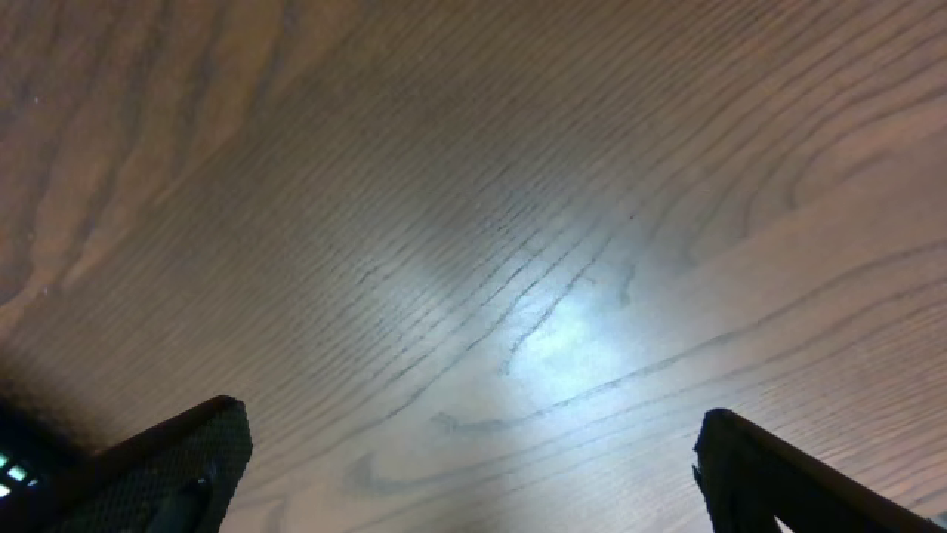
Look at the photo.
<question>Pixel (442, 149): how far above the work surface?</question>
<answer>It's 0.0 cm up.</answer>
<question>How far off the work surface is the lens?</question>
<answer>The camera is at 21.0 cm.</answer>
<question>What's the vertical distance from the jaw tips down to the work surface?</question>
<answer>The tips are 14.1 cm up.</answer>
